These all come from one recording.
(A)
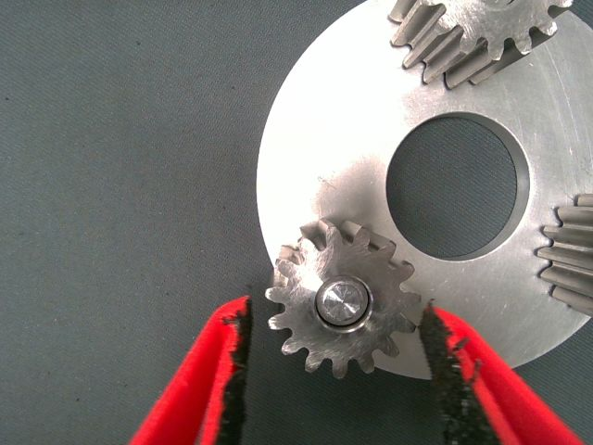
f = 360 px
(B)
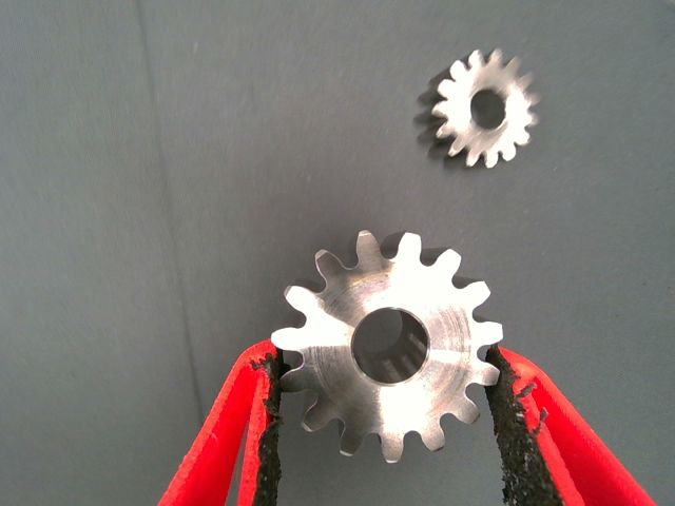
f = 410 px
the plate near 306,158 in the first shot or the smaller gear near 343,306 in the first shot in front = the smaller gear
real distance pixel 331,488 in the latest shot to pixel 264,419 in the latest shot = 16.0 cm
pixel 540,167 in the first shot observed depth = 12.6 cm
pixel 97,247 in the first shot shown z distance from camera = 13.0 cm
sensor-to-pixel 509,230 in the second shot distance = 19.1 cm
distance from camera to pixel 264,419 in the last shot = 7.1 cm
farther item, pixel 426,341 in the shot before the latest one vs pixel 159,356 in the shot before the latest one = pixel 159,356 in the shot before the latest one
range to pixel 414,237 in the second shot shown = 8.7 cm
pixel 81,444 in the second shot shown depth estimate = 18.6 cm
